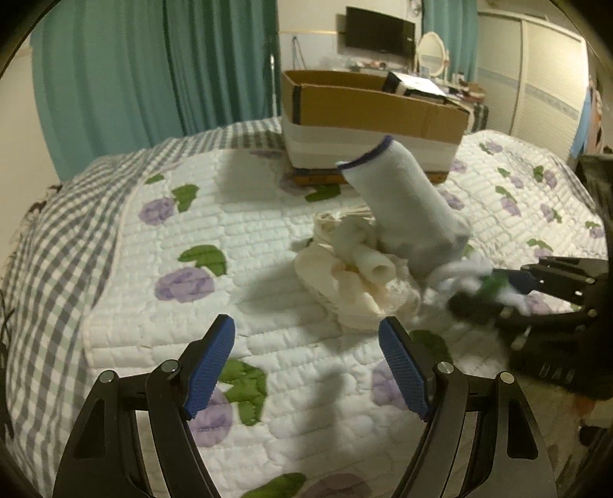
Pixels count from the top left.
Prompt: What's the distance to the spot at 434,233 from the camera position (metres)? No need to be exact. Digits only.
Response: 0.13

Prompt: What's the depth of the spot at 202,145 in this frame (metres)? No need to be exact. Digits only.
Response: 0.33

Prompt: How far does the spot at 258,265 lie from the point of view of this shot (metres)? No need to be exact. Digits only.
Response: 0.18

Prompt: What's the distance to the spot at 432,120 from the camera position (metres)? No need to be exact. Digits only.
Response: 0.20

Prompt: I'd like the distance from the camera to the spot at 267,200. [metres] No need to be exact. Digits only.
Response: 0.24

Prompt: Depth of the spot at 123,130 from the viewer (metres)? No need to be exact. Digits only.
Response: 0.74

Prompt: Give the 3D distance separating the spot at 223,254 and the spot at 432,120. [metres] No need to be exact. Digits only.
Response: 0.25

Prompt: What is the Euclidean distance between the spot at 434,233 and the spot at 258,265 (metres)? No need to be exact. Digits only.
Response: 0.13

